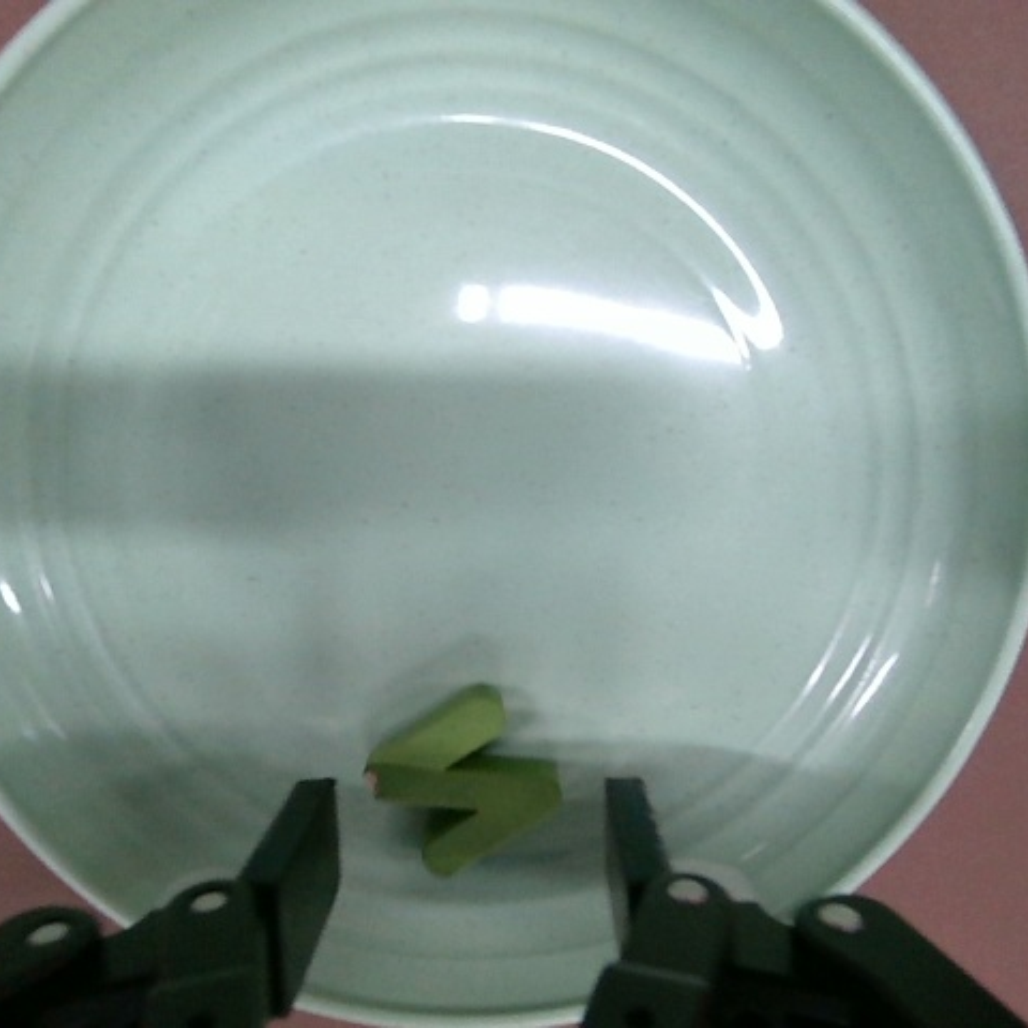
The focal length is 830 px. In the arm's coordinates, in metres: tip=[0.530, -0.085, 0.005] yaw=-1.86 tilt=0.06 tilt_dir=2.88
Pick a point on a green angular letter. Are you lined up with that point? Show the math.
Green angular letter: pixel (467, 778)
Where the gripper would land: (468, 819)
Gap right in the image ≈ 0.000 m
Gap up in the image ≈ 0.009 m
Image right, in the arm's axes = (cos(yaw), sin(yaw)) = (cos(-1.86), sin(-1.86)) = (-0.285, -0.958)
Image up, in the arm's axes = (-sin(yaw), cos(yaw)) = (0.958, -0.285)
Move = gap right × image right + gap up × image up = 0.000 × (-0.285, -0.958) + 0.009 × (0.958, -0.285) = (0.009, -0.003) m
Goal = tip + move = (0.530, -0.085) + (0.009, -0.003) = (0.539, -0.088) m
Length of the move = √(0.009² + (-0.003)²) = 0.009 m
Lined up (within 0.02 m)? 0.009 < 0.02, so yes
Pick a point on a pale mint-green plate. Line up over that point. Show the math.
Pale mint-green plate: pixel (476, 429)
Where the gripper would land: (468, 819)
Gap right in the image ≈ 0.003 m
Gap up in the image ≈ 0.076 m
Image right, in the arm's axes = (cos(yaw), sin(yaw)) = (cos(-1.86), sin(-1.86)) = (-0.285, -0.958)
Image up, in the arm's axes = (-sin(yaw), cos(yaw)) = (0.958, -0.285)
Move = gap right × image right + gap up × image up = 0.003 × (-0.285, -0.958) + 0.076 × (0.958, -0.285) = (0.072, -0.025) m
Goal = tip + move = (0.530, -0.085) + (0.072, -0.025) = (0.602, -0.110) m
Length of the move = √(0.072² + (-0.025)²) = 0.076 m
Already lined up (within 0.02 m)? 0.076 ≥ 0.02, so no
